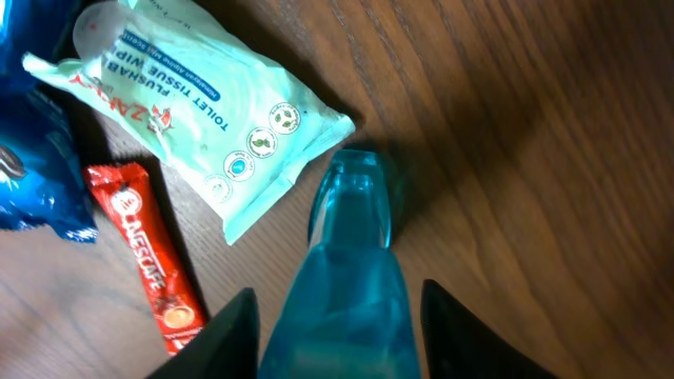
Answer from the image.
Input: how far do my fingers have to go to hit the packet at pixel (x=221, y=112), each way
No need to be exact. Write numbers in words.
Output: Left: five centimetres / up: four centimetres / forward: eight centimetres.
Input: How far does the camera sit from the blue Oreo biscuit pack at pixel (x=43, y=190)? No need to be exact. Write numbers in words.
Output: Seventeen centimetres.
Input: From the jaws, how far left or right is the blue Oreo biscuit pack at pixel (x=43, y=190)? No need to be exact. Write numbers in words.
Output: Left: fifteen centimetres.
